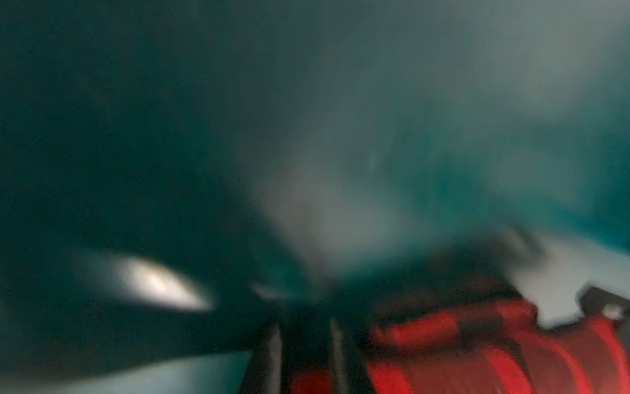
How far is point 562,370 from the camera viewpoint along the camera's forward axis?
16.0cm

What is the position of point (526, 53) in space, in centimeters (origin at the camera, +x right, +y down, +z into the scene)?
(5.6, -3.6, 8.8)

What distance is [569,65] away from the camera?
100 millimetres

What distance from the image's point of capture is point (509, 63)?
8.7cm

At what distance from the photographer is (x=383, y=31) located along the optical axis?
66 millimetres

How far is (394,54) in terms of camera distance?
0.07 m

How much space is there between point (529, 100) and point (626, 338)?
16.7cm

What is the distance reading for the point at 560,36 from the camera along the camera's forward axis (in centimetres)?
9.1

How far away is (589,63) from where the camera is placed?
0.345 feet

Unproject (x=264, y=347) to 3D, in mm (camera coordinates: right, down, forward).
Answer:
(-13, 34, 89)

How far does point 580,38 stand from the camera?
95mm

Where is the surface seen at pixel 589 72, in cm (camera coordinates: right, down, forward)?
(8.8, -3.8, 10.8)

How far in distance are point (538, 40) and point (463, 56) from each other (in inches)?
1.03

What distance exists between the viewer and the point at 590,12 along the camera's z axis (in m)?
0.09
